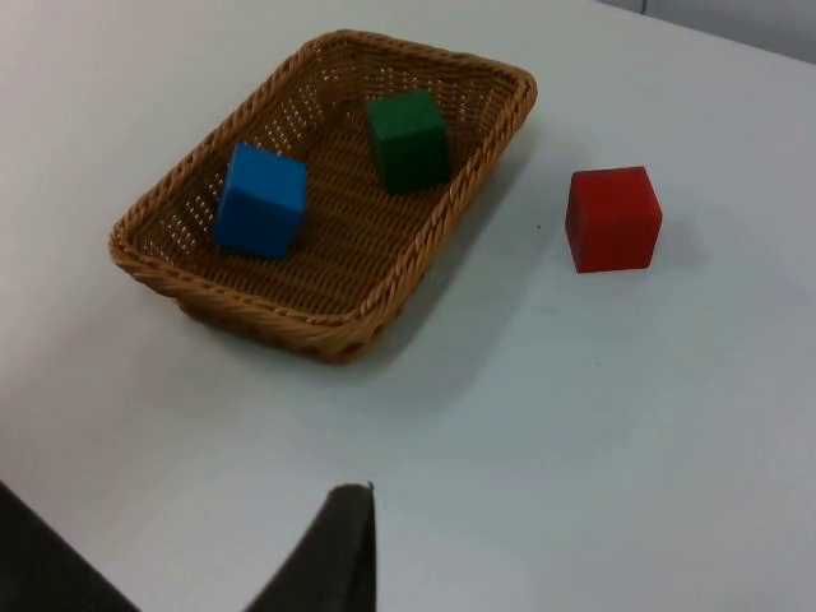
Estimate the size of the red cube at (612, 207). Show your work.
Actual span ~ 6.7 cm
Edges: (609, 170), (617, 269)
Span in the image = sqrt((617 - 609)**2 + (269 - 170)**2) = 99 px
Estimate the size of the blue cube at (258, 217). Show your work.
Actual span ~ 6.9 cm
Edges: (248, 252), (276, 155)
Span in the image = sqrt((276 - 248)**2 + (252 - 155)**2) = 101 px
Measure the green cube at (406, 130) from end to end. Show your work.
Actual span ~ 6.8 cm
Edges: (400, 95), (418, 188)
Span in the image = sqrt((418 - 400)**2 + (188 - 95)**2) = 95 px
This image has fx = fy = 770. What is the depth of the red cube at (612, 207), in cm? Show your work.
Depth = focal length * actual span / span in the image = 770 * 6.7 / 99 = 52.1 cm
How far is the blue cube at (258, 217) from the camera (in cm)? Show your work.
Depth = focal length * actual span / span in the image = 770 * 6.9 / 101 = 52.6 cm
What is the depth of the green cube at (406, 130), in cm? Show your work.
Depth = focal length * actual span / span in the image = 770 * 6.8 / 95 = 55.1 cm
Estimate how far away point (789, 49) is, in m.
0.720
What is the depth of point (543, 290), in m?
0.528
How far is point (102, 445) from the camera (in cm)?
46.8
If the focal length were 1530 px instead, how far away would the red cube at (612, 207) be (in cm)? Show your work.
Depth = focal length * actual span / span in the image = 1530 * 6.7 / 99 = 103.5 cm
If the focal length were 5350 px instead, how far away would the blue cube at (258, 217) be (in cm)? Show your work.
Depth = focal length * actual span / span in the image = 5350 * 6.9 / 101 = 365.5 cm
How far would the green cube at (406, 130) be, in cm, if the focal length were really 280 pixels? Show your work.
Depth = focal length * actual span / span in the image = 280 * 6.8 / 95 = 20.0 cm
